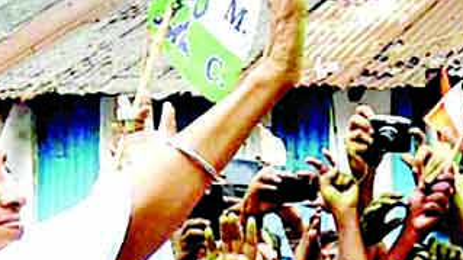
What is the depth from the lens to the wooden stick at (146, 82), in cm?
342.8
